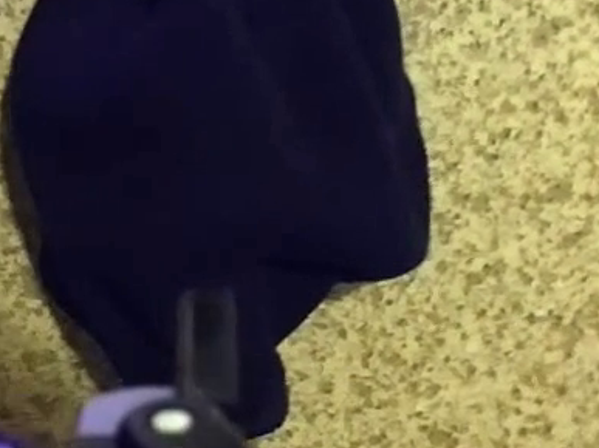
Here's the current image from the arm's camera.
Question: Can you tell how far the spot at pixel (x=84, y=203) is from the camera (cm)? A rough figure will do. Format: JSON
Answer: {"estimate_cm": 42}

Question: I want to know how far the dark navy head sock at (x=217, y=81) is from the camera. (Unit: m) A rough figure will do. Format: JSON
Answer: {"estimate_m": 0.40}

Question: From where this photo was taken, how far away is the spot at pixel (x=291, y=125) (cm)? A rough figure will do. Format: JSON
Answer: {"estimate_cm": 41}

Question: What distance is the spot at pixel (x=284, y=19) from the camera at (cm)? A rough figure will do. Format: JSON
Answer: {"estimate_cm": 41}

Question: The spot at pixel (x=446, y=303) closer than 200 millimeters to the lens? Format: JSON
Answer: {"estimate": false}

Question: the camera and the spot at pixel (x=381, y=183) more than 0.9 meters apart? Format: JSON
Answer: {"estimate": false}

